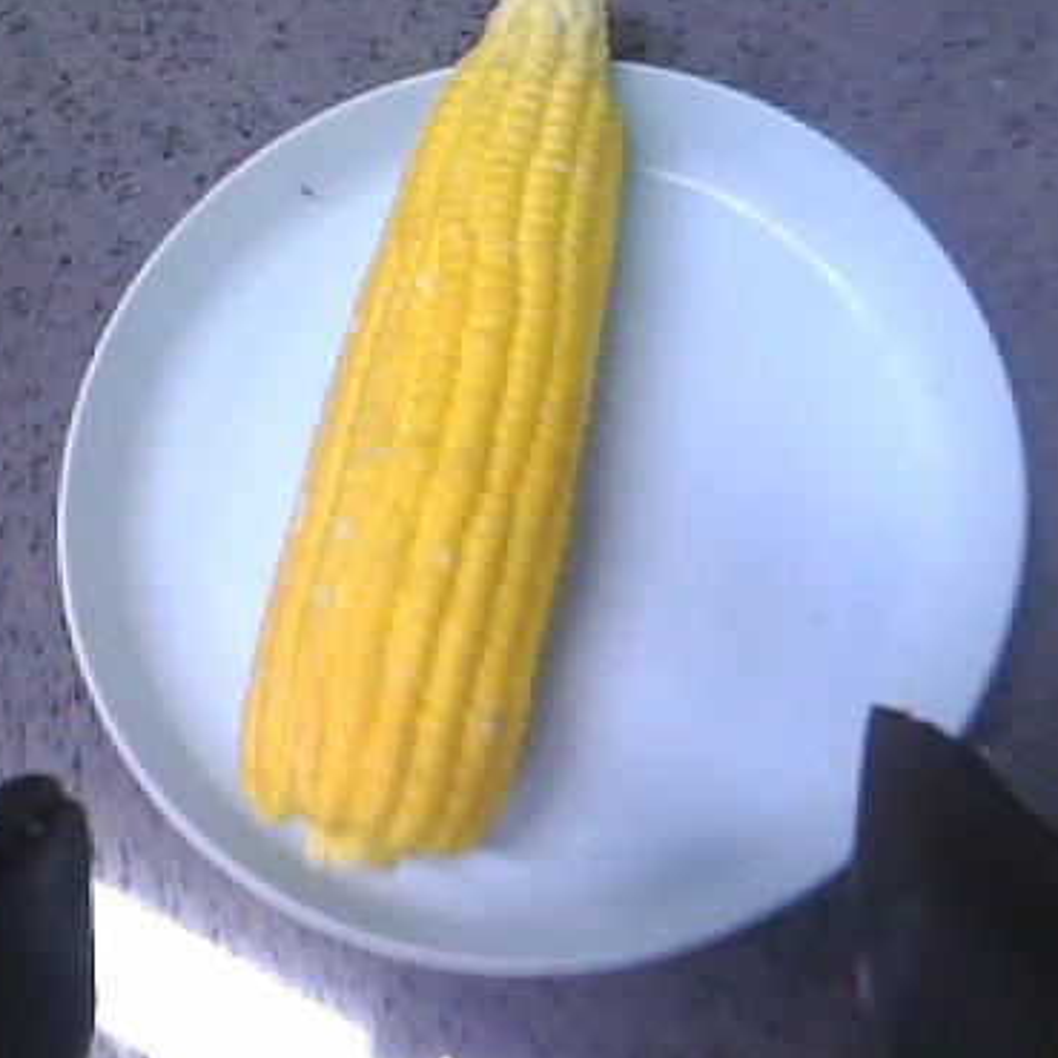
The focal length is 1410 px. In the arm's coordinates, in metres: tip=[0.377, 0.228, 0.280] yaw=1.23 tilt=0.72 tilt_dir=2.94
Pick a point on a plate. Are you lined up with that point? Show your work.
Plate: at (795, 543)
Where the gripper would land if lowered vertically: (587, 940)
Error right in the image ≈ 0.045 m
Error up in the image ≈ 0.074 m
Image right, in the arm's axes = (cos(yaw), sin(yaw)) = (cos(1.23), sin(1.23)) = (0.334, 0.942)
Image up, in the arm's axes = (-sin(yaw), cos(yaw)) = (-0.942, 0.334)
Move = error right × image right + error up × image up = 0.045 × (0.334, 0.942) + 0.074 × (-0.942, 0.334) = (-0.055, 0.067) m
New position = tip + move = (0.377, 0.228) + (-0.055, 0.067) = (0.322, 0.295) m
Length of the move = √((-0.055)² + 0.067²) = 0.087 m
Lined up (within 0.02 m)? 0.087 ≥ 0.02, so no
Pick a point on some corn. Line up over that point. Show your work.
Corn: at (394, 666)
Where the gripper would land if lowered vertically: (587, 940)
Error right in the image ≈ -0.029 m
Error up in the image ≈ 0.043 m
Image right, in the arm's axes = (cos(yaw), sin(yaw)) = (cos(1.23), sin(1.23)) = (0.334, 0.942)
Image up, in the arm's axes = (-sin(yaw), cos(yaw)) = (-0.942, 0.334)
Move = error right × image right + error up × image up = -0.029 × (0.334, 0.942) + 0.043 × (-0.942, 0.334) = (-0.050, -0.013) m
New position = tip + move = (0.377, 0.228) + (-0.050, -0.013) = (0.327, 0.215) m
Length of the move = √((-0.050)² + (-0.013)²) = 0.052 m
Lined up before the move (within 0.02 m)? 0.052 ≥ 0.02, so no
